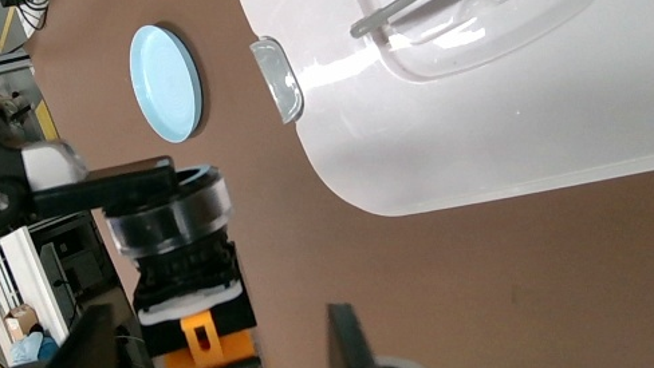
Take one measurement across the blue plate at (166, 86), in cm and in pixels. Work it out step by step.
Actual size ≈ 18.2 cm
Edge pixels: (149, 26), (182, 140)
Apparent size = sqrt((182 - 149)^2 + (140 - 26)^2) = 119 px
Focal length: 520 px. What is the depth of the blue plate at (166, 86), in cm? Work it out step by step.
Distance from the camera = focal length * actual size / apparent size = 520 * 18.2 / 119 = 79.5 cm
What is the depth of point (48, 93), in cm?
130.0
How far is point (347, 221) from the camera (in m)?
0.60
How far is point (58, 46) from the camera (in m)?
1.15
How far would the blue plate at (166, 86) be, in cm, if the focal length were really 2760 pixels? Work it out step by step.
Distance from the camera = focal length * actual size / apparent size = 2760 * 18.2 / 119 = 422.1 cm
